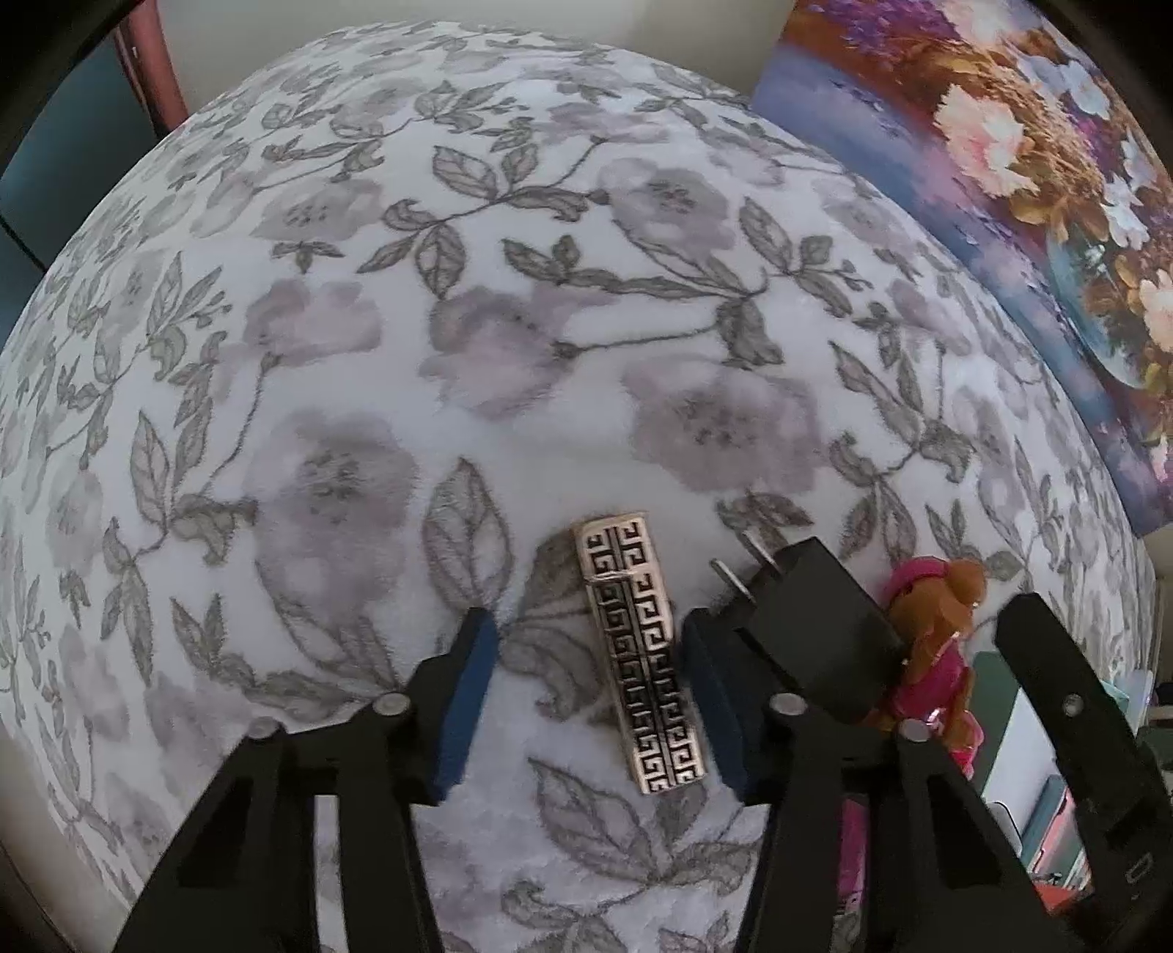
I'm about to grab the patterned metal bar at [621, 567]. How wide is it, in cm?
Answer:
1.8
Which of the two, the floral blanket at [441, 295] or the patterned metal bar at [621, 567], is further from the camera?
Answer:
floral blanket
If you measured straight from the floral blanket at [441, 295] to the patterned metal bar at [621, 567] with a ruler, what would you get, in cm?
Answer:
11.7
